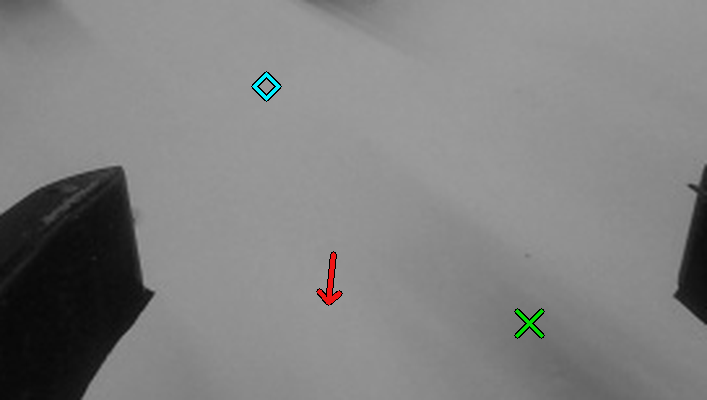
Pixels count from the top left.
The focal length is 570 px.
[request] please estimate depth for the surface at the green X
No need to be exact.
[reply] Roughly 148 millimetres from the viewpoint.
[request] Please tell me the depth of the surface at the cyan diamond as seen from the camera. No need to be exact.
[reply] About 228 millimetres from the camera.
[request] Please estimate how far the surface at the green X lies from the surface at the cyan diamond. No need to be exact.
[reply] The distance is about 138 millimetres.
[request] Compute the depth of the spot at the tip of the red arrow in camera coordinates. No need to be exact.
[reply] 170 millimetres, roughly.
